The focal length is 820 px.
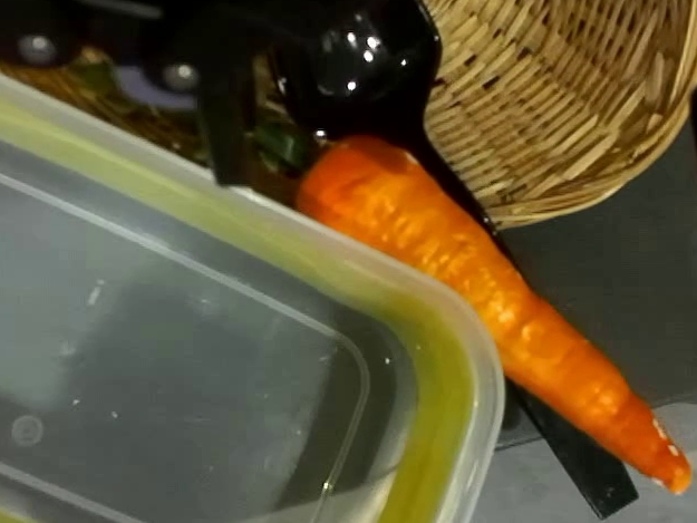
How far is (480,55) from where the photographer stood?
0.348 metres

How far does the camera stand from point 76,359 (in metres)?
0.299

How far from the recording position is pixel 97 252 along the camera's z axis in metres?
0.302

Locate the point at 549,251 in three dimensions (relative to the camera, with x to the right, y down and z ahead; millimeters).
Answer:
(91, -5, 380)

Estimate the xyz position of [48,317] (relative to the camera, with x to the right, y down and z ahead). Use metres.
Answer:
(-0.111, 0.021, 0.298)

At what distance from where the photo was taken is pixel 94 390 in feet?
0.983

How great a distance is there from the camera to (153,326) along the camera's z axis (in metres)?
0.304

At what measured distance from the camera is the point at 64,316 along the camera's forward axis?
299mm

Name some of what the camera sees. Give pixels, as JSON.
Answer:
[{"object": "orange carrot", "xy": [490, 299]}, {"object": "wicker basket", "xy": [567, 85]}, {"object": "glossy black ladle", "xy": [368, 63]}]

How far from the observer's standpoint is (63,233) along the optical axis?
0.984ft

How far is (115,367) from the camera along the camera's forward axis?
0.988 feet

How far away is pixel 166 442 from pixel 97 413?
0.091 ft
